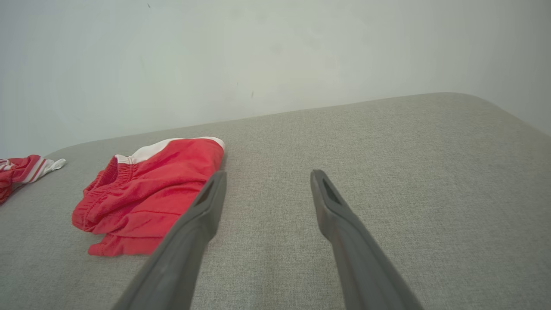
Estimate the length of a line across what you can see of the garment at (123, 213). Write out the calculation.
Actual span ≈ 16.8 cm
Edges: (91, 254), (183, 139)
Span in the image = sqrt((183 - 91)^2 + (254 - 139)^2) = 147 px
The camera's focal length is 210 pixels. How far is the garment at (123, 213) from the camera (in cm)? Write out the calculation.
Depth = focal length * actual span / span in the image = 210 * 16.8 / 147 = 24.0 cm
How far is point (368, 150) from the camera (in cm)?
28.1
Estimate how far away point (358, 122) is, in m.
0.35
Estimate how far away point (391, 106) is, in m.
0.38
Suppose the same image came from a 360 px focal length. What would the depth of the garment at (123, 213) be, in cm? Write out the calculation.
Depth = focal length * actual span / span in the image = 360 * 16.8 / 147 = 41.1 cm
